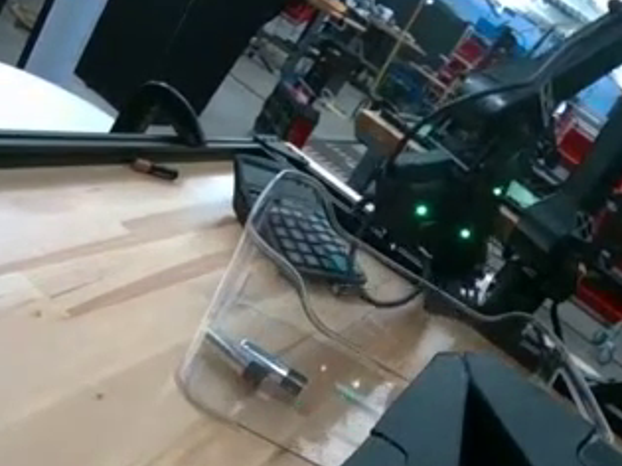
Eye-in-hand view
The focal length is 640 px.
Input: How far into the scene is the spot at (153, 366), counting from the camera?
Output: The camera is 38.7 centimetres from the spot at (153, 366).
Input: How far into the scene is the spot at (344, 87), counting from the camera?
Output: The camera is 499.6 centimetres from the spot at (344, 87).
Input: How far into the scene is the spot at (360, 81), counting from the camera?
Output: The camera is 496.3 centimetres from the spot at (360, 81).
